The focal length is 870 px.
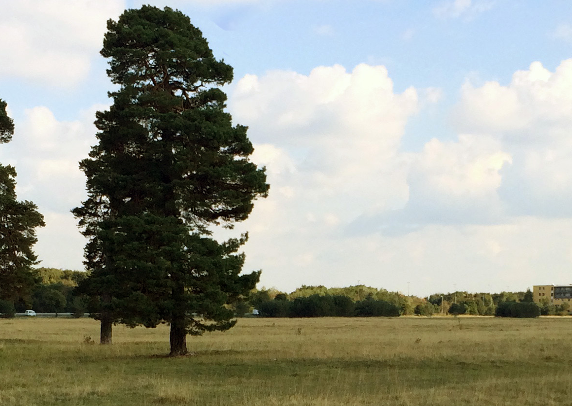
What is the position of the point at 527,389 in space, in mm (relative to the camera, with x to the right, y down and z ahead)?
(6004, 4640, 21214)

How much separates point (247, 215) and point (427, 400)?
15.3 m

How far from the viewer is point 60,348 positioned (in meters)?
38.6

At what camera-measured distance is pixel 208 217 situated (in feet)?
107

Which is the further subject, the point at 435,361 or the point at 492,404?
the point at 435,361

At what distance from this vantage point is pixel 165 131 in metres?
31.6

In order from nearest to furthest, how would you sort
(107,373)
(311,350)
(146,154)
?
(107,373) < (146,154) < (311,350)

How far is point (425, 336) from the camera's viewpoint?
52.3 metres

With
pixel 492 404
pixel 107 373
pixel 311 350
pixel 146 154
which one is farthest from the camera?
pixel 311 350

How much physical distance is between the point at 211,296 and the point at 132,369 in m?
3.95

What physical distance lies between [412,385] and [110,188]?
14532 mm

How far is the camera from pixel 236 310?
114 feet

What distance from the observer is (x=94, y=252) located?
37739mm

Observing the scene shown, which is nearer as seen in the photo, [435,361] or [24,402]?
[24,402]

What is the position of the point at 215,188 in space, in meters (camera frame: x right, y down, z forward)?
(-2.52, -0.51, 32.07)

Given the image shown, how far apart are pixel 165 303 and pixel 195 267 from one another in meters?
1.64

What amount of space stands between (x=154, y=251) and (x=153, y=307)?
189 cm

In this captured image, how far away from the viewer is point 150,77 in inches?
1298

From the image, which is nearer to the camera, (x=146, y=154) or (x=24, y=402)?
(x=24, y=402)

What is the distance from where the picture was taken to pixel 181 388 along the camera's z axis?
21.8 m

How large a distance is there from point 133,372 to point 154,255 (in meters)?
4.46

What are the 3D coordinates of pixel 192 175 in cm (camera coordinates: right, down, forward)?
(-338, -96, 3228)

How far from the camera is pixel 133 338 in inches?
2065
